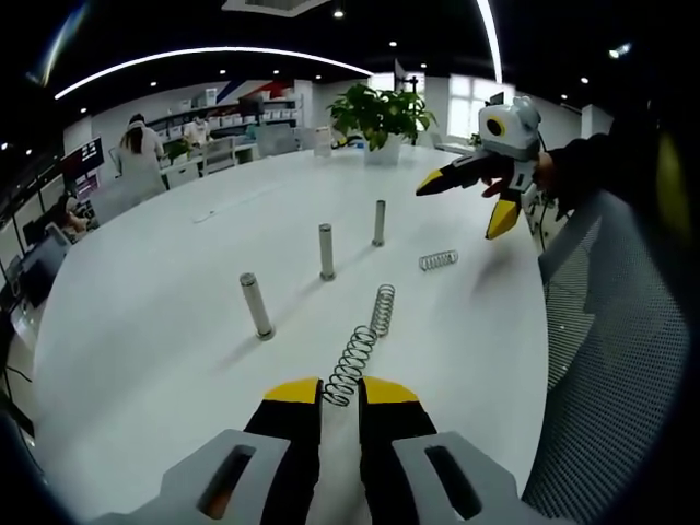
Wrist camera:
### Which one is closer to the lens, pixel (206,96) or pixel (378,84), in this image?
pixel (206,96)

### Straight-line distance, pixel (360,121) to pixel (513,152) in inches? Number only.
25.7

### Which one is closer to the lens, pixel (360,121) or pixel (195,150), in this image?
pixel (360,121)

### Is pixel (279,361) nearer than 4 inches to the camera or not?
no

### What's the range from the camera to pixel (513,152) in inches? Number only.
7.9

### Estimate the camera's range to pixel (209,409). In inches, please. Number only.
4.7

### Pixel (195,150) to pixel (279,361), how far in inches? Number only.
140.2

